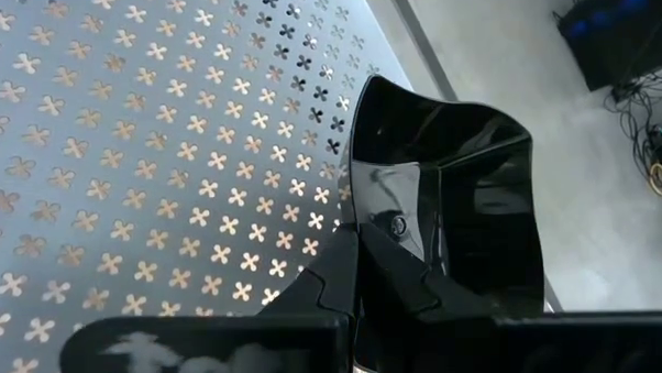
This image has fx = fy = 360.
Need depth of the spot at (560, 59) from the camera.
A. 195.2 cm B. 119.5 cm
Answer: A.
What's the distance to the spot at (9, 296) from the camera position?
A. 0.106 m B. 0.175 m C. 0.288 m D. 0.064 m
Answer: A.
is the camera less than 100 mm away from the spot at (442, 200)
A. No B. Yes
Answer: A.
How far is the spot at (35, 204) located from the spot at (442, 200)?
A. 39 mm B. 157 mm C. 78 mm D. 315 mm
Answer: B.
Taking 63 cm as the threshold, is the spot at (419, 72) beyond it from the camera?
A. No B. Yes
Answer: B.
